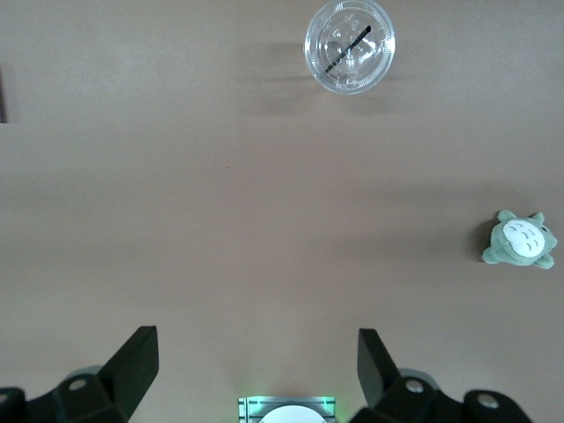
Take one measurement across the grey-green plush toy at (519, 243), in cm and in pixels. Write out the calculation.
Actual size: about 7.5 cm
Endpoints: (518, 265), (522, 217)
Size in the image = sqrt((522 - 518)^2 + (265 - 217)^2) = 48 px
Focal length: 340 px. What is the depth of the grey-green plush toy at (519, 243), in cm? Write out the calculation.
Depth = focal length * actual size / size in the image = 340 * 7.5 / 48 = 53.1 cm
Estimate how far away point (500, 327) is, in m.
0.617
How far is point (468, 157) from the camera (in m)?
0.538
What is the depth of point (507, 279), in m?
0.593
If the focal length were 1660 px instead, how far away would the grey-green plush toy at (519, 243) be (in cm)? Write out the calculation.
Depth = focal length * actual size / size in the image = 1660 * 7.5 / 48 = 259.4 cm
